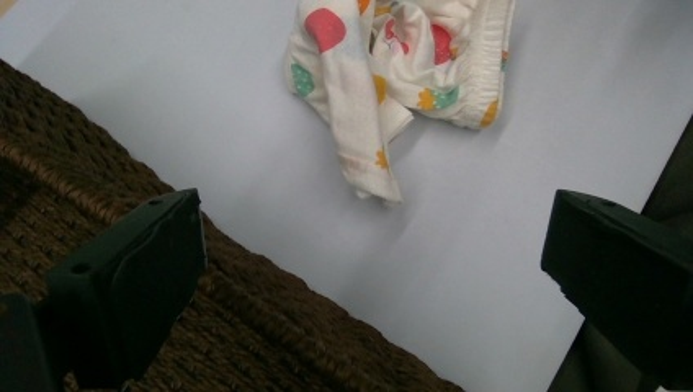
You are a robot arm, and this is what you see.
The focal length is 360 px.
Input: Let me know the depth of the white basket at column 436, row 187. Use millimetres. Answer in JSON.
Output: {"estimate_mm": null}
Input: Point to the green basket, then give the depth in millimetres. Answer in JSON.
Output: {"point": null, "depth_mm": null}
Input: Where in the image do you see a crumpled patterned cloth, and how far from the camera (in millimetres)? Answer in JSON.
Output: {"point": [393, 74], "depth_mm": 221}
